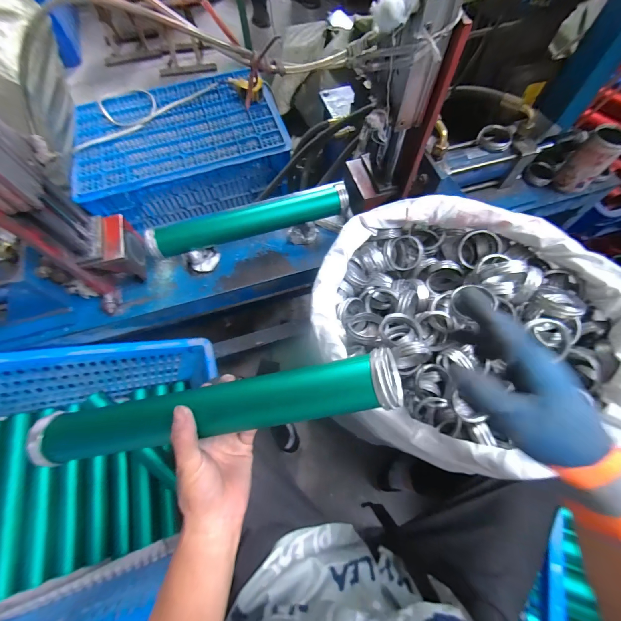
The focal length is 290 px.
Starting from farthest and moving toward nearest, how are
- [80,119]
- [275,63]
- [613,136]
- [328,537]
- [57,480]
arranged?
[80,119]
[57,480]
[613,136]
[328,537]
[275,63]

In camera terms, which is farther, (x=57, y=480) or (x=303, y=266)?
(x=57, y=480)

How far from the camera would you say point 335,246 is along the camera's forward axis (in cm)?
43.4

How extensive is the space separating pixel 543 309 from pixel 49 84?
114.1 cm

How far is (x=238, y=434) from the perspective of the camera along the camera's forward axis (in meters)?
0.328

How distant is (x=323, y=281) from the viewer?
1.374 ft

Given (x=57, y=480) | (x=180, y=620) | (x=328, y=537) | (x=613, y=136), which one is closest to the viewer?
(x=180, y=620)

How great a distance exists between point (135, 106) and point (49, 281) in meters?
0.803

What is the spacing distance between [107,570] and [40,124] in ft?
3.335

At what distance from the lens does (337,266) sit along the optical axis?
1.414ft

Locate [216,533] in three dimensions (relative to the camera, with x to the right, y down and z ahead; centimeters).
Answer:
(-8.9, 21.3, 27.3)

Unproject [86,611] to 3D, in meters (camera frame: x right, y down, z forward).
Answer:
(-0.397, 0.532, 0.507)

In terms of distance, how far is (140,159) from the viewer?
2.754ft

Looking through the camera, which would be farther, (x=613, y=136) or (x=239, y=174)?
(x=239, y=174)

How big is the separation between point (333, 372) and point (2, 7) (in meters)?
1.029

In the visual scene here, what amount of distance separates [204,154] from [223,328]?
22.49 inches

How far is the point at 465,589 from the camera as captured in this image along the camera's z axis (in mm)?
395

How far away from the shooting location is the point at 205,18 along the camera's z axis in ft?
4.792

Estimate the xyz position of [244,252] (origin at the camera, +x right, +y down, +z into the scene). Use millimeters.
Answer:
(-131, -116, 572)

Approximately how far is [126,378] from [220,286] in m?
0.410

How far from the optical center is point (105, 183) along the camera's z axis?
0.808m

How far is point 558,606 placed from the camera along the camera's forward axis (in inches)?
17.04

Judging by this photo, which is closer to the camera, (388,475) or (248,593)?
(248,593)
